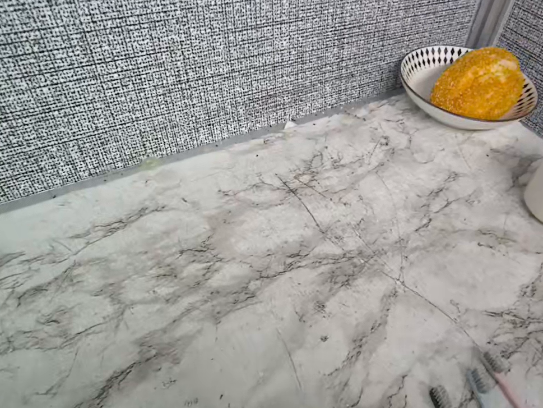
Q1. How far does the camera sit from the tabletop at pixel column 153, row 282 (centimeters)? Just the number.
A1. 35.7

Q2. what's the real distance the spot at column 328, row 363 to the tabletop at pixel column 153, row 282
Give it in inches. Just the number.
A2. 7.0

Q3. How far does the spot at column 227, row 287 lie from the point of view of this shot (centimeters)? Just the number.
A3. 35.4

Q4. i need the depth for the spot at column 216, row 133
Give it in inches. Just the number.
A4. 21.0

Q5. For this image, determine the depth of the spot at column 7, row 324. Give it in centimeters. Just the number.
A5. 32.7

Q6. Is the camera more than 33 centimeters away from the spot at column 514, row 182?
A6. yep

